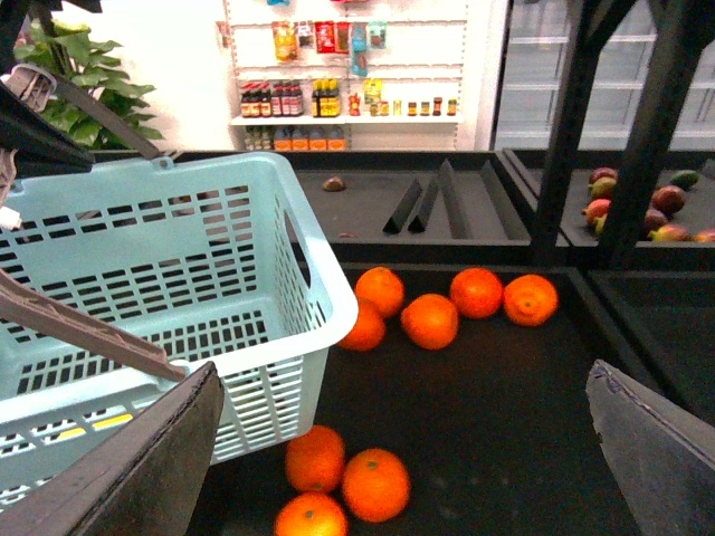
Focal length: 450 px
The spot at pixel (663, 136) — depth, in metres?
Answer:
0.696 metres.
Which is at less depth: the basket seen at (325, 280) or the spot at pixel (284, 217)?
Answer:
The basket seen at (325, 280).
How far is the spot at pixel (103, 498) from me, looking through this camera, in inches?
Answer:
2.5 inches.
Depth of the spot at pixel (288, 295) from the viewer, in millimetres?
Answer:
486 millimetres.
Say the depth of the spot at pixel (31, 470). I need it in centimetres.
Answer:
29.6 centimetres.
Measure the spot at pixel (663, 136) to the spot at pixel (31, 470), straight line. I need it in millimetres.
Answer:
879 millimetres.
